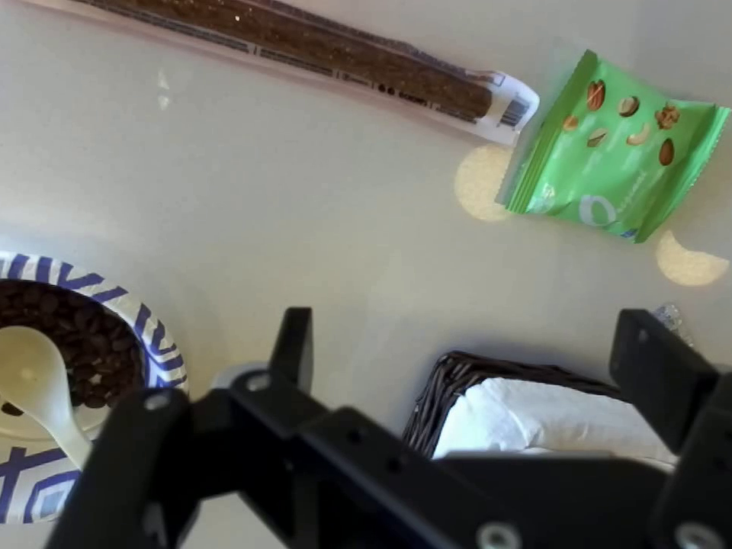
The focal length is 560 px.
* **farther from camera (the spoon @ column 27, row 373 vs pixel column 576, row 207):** pixel column 576, row 207
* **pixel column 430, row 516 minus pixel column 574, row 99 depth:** -22.7 centimetres
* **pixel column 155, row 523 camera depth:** 8.1 centimetres
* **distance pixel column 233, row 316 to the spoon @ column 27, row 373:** 10.6 centimetres
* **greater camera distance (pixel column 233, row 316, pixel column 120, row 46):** pixel column 233, row 316
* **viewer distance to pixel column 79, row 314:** 27.3 centimetres
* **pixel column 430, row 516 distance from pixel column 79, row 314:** 25.0 centimetres
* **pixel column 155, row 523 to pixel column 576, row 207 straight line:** 29.5 centimetres
